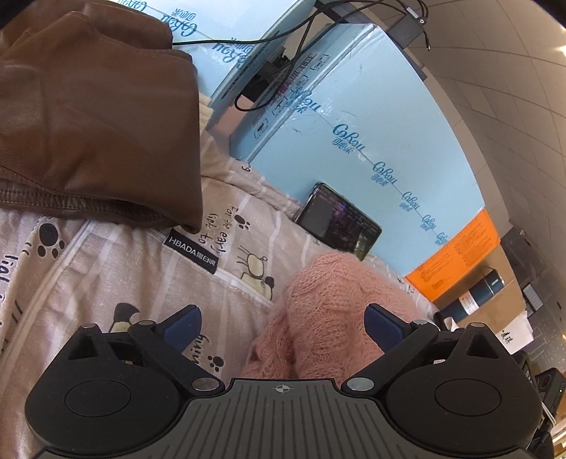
- Work out how far the surface at (x=476, y=150) is from the surface at (x=305, y=94). Give it in inches. Number only.
= 180.7
- I'd like to know which is nearer the camera: the surface at (x=456, y=433) or the surface at (x=227, y=146).
= surface at (x=456, y=433)
- From this vantage point, how far off is the surface at (x=147, y=337)? Give it in inches. Number only.
= 3.2
